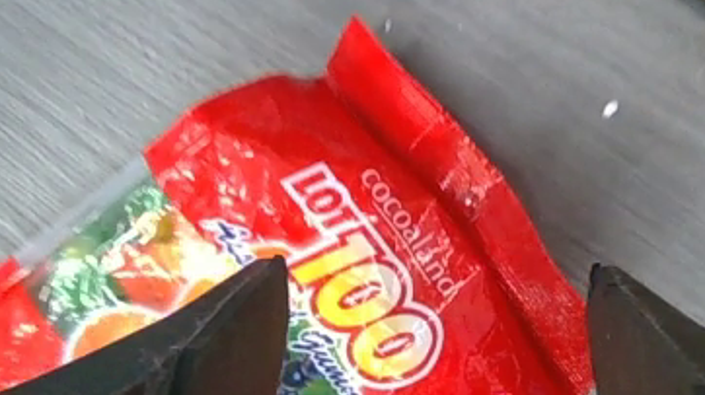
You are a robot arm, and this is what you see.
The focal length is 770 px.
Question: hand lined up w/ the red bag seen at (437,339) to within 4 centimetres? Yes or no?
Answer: no

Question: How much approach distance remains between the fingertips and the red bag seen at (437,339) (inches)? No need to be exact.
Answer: 1 inch

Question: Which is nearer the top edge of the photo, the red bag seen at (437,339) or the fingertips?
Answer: the fingertips

